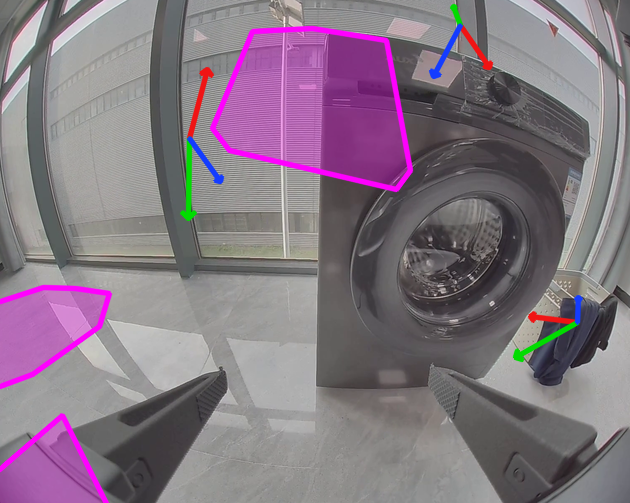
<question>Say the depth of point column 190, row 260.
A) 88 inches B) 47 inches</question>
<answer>B</answer>
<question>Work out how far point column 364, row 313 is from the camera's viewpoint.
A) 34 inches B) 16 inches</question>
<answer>B</answer>
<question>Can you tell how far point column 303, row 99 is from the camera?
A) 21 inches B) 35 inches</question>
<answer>B</answer>
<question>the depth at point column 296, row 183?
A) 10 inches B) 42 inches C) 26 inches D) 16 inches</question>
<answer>B</answer>
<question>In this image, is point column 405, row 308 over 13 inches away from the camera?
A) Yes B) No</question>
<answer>A</answer>
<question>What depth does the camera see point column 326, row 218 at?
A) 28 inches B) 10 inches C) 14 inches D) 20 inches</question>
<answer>C</answer>
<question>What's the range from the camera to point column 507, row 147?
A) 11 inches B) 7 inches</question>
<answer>A</answer>
